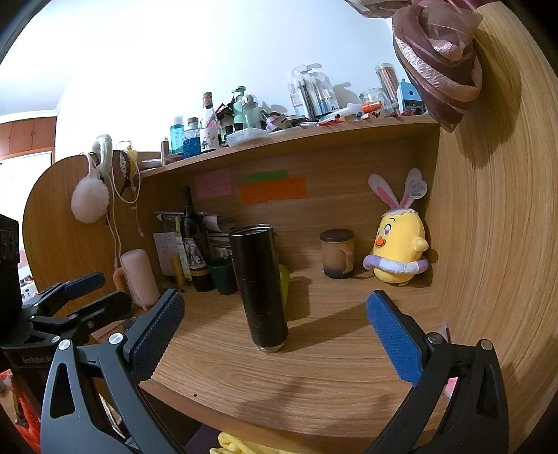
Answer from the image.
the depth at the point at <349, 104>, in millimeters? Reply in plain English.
The distance from the camera to the point at <349, 104> is 361mm.
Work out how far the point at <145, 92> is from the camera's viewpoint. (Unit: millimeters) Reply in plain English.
From the lens, the point at <145, 92> is about 704mm away.
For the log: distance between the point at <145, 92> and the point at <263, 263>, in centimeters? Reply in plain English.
Going straight from the point at <145, 92> to the point at <263, 263> covers 99.3cm.
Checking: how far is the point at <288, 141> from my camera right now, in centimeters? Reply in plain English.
The point at <288, 141> appears at a camera distance of 37.8cm.
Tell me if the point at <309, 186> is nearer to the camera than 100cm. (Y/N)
Y
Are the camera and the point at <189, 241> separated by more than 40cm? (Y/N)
Y
